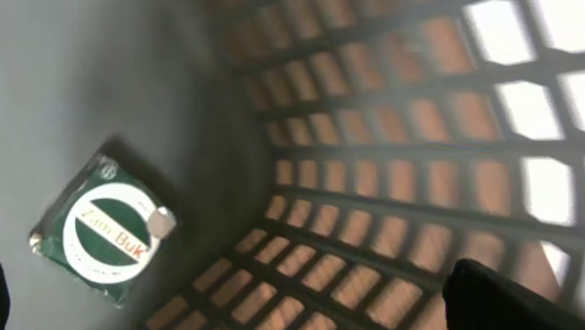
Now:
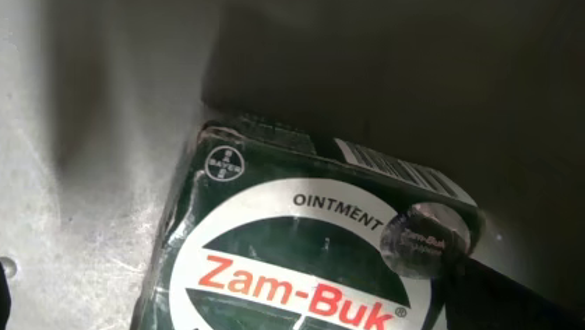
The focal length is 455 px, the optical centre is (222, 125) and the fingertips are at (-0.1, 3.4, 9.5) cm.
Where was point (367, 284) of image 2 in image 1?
[139, 235]
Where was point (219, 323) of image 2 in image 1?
[81, 237]
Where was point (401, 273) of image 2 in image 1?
[151, 234]
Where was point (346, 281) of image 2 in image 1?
[132, 233]
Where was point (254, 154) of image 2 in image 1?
[119, 172]
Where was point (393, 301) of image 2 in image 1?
[145, 245]
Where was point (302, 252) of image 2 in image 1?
[121, 216]
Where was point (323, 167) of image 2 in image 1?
[138, 184]
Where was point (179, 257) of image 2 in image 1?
[77, 202]
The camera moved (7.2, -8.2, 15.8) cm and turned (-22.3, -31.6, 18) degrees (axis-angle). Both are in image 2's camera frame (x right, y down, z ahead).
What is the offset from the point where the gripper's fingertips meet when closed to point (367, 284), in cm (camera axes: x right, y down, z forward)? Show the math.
Same point in image 1: (139, 235)
Lens distortion: small
Corrected for the turn = (139, 235) rotated by (22.3, 31.6, -18) degrees = (409, 34)
Disparity in y = 34 - 284 = -250 px
Pixels from centre = 34 - 125 = -91 px
Depth = (focal length · move down - pixels from centre · move ahead) / disparity = (455 · (-8.2) - (-91) · 15.8) / (-250) = (-3731 - (-1437.8)) / (-250) = -2293.2 / (-250) = 9.2 cm
Right of the camera = (x - centre x) · depth / focal length = (367 - 222) · 9.2 / 455 = 2.9 cm
Down from the camera = (y - centre y) · depth / focal length = (284 - 125) · 9.2 / 455 = 3.2 cm
Offset = (right, down, depth) - fingertips = (2.9, 3.2, 9.2) - (-0.1, 3.4, 9.5) = (3.0, -0.2, -0.3) cm
Between the fingers? maybe
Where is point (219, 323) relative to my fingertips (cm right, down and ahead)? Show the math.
Same point in image 1: (81, 237)
Lens distortion: small
Corrected for the turn = (81, 237) rotated by (22.3, 31.6, -18) degrees = (350, 52)
Disparity in y = 52 - 323 = -271 px
Pixels from centre = 52 - 125 = -73 px
Depth = (focal length · move down - pixels from centre · move ahead) / disparity = (455 · (-8.2) - (-73) · 15.8) / (-271) = (-3731 - (-1153.4)) / (-271) = -2577.6 / (-271) = 9.5 cm
Right of the camera = (x - centre x) · depth / focal length = (219 - 222) · 9.5 / 455 = -0.1 cm
Down from the camera = (y - centre y) · depth / focal length = (323 - 125) · 9.5 / 455 = 4.1 cm
Offset = (right, down, depth) - fingertips = (-0.1, 4.1, 9.5) - (-0.1, 3.4, 9.5) = (0.0, 0.7, 0.0) cm
Between the fingers? yes
